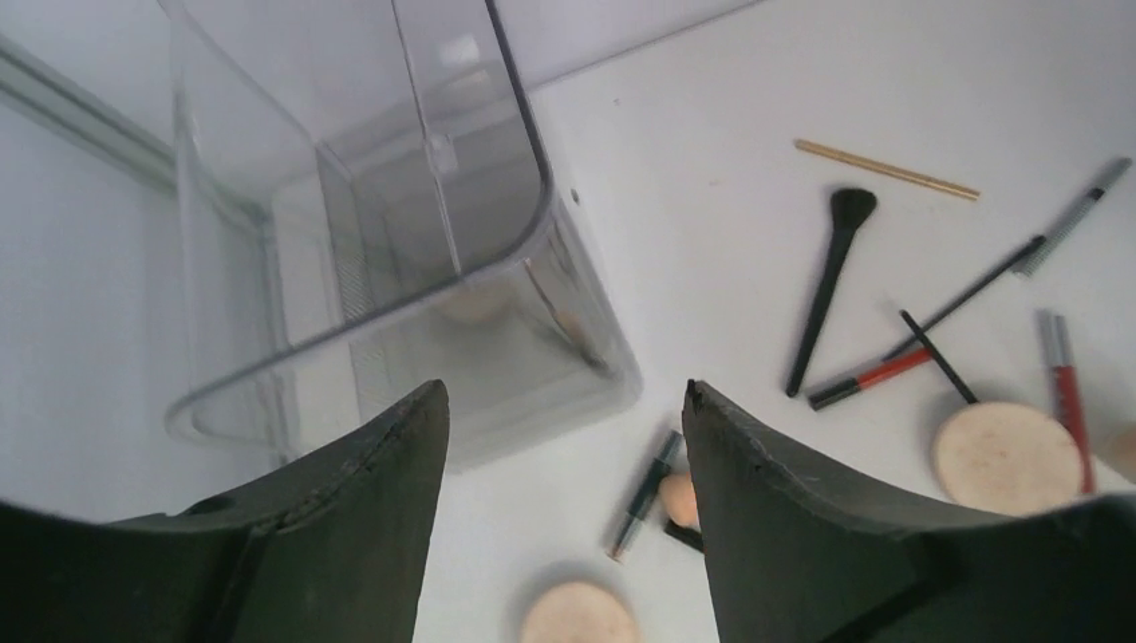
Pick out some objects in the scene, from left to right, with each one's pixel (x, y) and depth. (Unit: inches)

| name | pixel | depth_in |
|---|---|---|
| gray pen | [646, 493] | 17.9 |
| black makeup brush | [849, 208] | 19.2 |
| round beige pad | [1001, 458] | 16.0 |
| red and silver pencil | [1054, 328] | 17.2 |
| gray pen | [1062, 228] | 17.9 |

